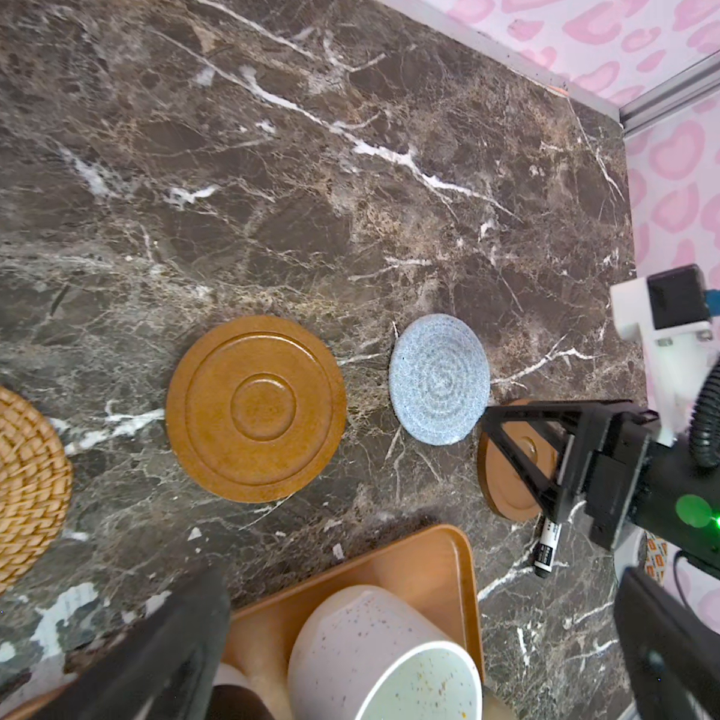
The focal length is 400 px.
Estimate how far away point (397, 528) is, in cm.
31.7
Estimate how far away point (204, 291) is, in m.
0.25
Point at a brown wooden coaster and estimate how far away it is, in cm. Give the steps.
Position in the image: (254, 406)
Endpoints: (166, 409), (345, 409)
Size in the image = 345 - 166 = 179 px
Actual size ≈ 10.6 cm
Distance from the camera = focal length * actual size / size in the image = 400 * 10.6 / 179 = 23.7 cm
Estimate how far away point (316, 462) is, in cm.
27.0
